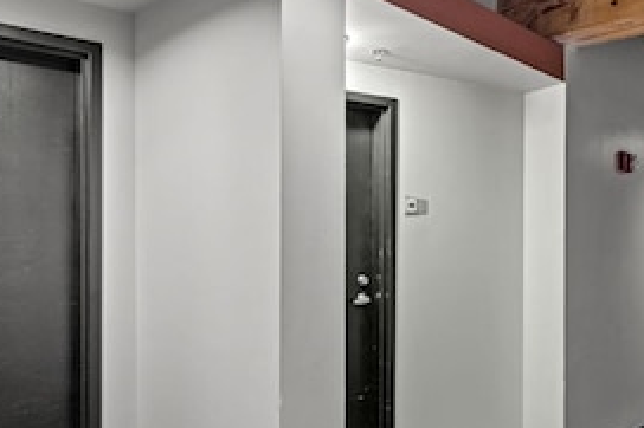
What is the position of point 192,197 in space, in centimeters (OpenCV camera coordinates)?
(-46, -5, 242)

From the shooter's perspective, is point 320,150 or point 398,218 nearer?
point 320,150

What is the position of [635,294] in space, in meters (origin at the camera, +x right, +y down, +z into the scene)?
(2.09, 0.55, 4.56)

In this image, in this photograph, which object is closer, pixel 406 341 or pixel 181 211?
pixel 181 211

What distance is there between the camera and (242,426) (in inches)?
86.2

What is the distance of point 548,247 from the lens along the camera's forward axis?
3987 mm

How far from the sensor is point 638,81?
4.73m

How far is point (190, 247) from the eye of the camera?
2.44 meters

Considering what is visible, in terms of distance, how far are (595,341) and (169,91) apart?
296 centimetres

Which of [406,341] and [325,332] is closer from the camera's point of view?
[325,332]

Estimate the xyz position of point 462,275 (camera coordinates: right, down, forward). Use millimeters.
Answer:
(803, 364, 3890)

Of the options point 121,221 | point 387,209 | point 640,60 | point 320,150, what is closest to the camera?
point 320,150

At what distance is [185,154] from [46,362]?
994 millimetres

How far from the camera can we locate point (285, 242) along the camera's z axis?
2084 mm

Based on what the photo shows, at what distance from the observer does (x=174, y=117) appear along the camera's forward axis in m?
2.54

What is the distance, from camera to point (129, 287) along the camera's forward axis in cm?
272

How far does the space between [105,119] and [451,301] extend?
2144 mm

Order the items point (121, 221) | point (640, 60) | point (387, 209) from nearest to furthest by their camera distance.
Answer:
point (121, 221) < point (387, 209) < point (640, 60)

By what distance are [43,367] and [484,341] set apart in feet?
8.05

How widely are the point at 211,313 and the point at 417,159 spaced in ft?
5.86

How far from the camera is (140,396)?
2.69 metres

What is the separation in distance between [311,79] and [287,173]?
0.32 metres

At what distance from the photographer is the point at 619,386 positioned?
14.1 feet
